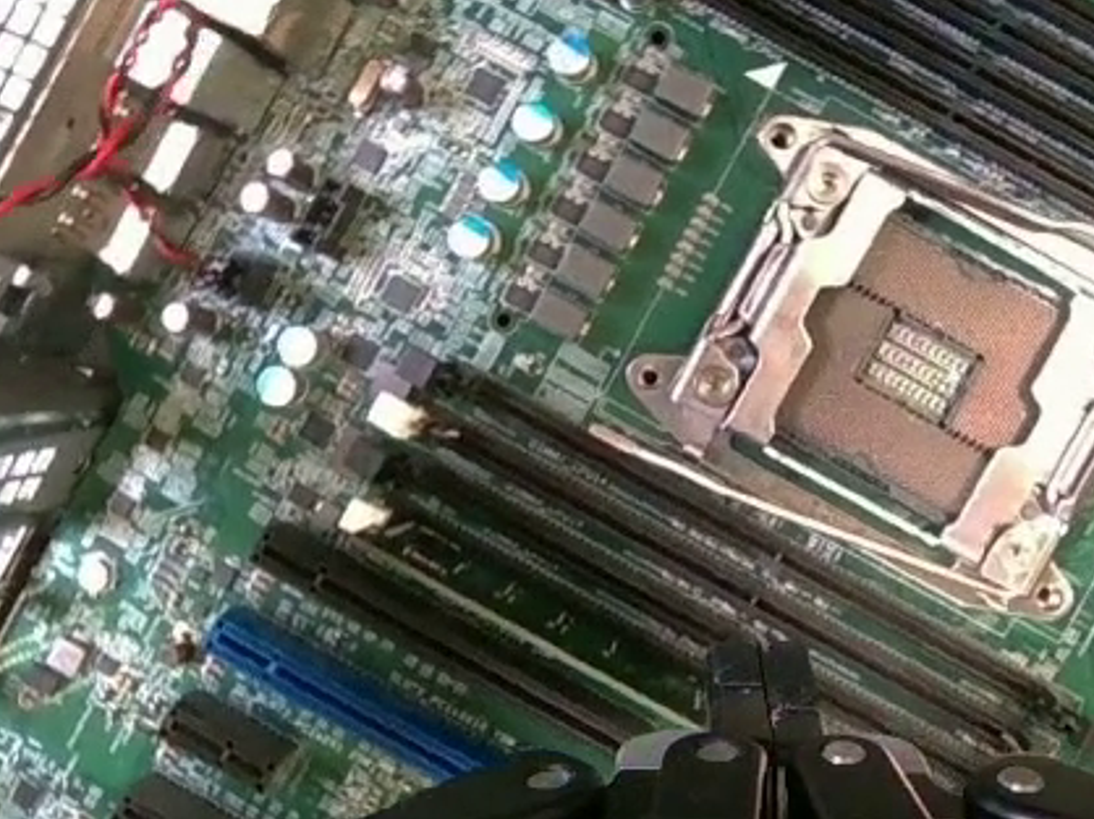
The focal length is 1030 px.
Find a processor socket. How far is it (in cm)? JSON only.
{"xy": [922, 372], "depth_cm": 21.0}
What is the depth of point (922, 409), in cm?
20.9
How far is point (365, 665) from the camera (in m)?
0.216
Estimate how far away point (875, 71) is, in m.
0.206
